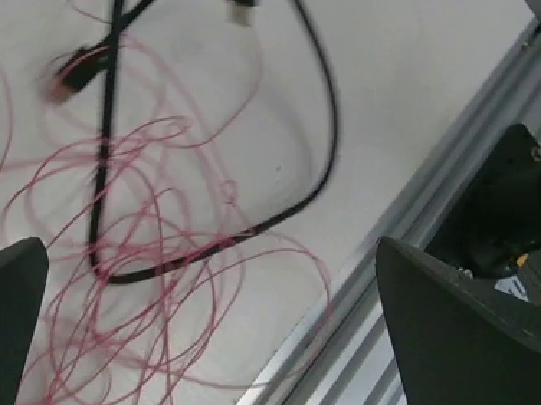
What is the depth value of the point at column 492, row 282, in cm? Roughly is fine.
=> 52 centimeters
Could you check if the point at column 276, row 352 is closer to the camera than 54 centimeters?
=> yes
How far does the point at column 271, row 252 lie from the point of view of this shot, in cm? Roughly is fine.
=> 41 centimeters
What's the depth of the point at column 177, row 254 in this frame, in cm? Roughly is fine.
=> 37 centimeters
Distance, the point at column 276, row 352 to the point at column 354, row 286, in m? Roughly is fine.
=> 0.09 meters
